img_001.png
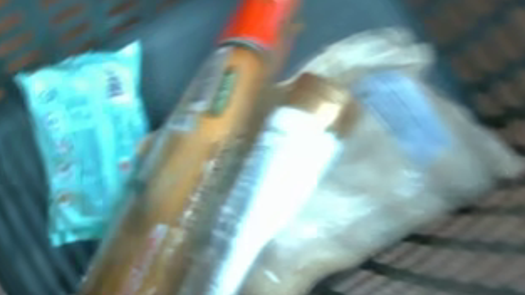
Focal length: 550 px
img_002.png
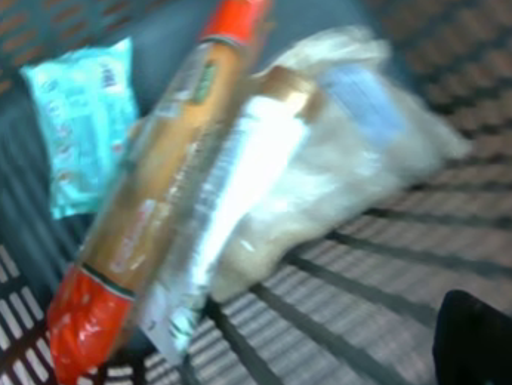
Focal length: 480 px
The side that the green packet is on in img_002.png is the left.
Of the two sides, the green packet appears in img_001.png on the left.
